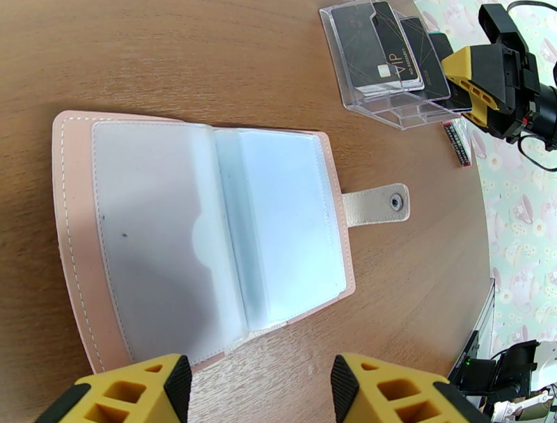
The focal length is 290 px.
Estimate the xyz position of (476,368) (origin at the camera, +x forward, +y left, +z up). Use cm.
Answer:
(30.0, -31.5, -22.4)

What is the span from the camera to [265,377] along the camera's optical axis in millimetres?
140

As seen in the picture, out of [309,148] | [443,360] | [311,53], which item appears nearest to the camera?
[309,148]

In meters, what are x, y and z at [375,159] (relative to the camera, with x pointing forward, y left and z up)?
(0.213, -0.085, 0.046)

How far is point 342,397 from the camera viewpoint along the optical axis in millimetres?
77

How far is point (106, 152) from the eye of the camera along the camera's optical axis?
0.317 feet

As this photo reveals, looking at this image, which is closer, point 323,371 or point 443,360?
point 323,371

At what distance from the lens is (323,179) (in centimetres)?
16.3

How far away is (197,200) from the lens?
0.117 meters

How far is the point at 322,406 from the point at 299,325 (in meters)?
0.067

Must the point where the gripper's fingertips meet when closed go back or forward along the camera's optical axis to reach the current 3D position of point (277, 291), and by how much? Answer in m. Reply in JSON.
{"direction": "forward", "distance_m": 0.045}

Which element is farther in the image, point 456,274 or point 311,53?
point 456,274

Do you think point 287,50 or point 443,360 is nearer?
point 287,50

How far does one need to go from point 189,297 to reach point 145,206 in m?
0.039

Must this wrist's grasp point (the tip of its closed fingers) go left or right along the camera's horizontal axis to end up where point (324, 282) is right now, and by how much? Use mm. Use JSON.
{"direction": "right", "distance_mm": 29}

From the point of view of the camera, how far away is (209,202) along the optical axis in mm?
119

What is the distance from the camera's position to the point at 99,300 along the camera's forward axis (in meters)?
0.090

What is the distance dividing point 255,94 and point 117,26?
3.46 inches

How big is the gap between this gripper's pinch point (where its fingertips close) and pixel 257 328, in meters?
0.041

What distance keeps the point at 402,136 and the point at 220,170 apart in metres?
0.201

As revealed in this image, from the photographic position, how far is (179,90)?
127 mm

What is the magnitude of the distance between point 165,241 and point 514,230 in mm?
676

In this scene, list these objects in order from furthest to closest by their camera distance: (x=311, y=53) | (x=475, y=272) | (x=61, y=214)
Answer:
(x=475, y=272)
(x=311, y=53)
(x=61, y=214)

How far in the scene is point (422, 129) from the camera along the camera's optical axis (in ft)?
0.936

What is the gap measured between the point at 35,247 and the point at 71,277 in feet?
0.077

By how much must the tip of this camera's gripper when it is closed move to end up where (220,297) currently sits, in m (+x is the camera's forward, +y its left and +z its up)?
(0.028, 0.021, 0.016)

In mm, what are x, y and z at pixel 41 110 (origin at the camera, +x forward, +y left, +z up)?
(88, 95, 46)
